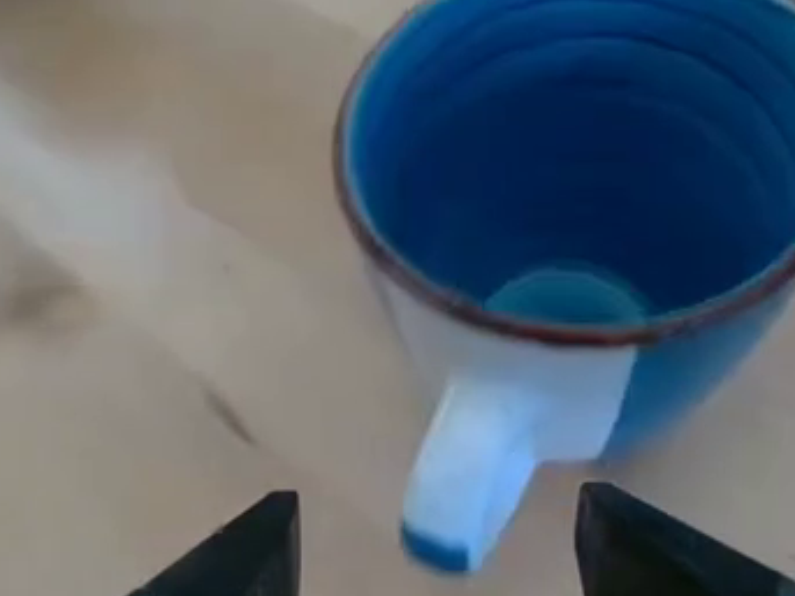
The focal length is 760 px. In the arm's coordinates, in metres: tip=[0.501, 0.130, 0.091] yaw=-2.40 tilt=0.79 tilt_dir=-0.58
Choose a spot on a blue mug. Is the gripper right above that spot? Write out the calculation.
Blue mug: at (599, 131)
Going straight down, the gripper lands at: (463, 555)
Offset right in the image ≈ 0.035 m
Offset up in the image ≈ 0.100 m
Image right, in the arm's axes = (cos(yaw), sin(yaw)) = (cos(-2.40), sin(-2.40)) = (-0.737, -0.675)
Image up, in the arm's axes = (-sin(yaw), cos(yaw)) = (0.675, -0.737)
Move = offset right × image right + offset up × image up = 0.035 × (-0.737, -0.675) + 0.100 × (0.675, -0.737) = (0.042, -0.097) m
New position = tip + move = (0.501, 0.130) + (0.042, -0.097) = (0.543, 0.033) m
Distance to move = √(0.042² + (-0.097)²) = 0.106 m
Lined up (within 0.02 m)? 0.106 ≥ 0.02, so no
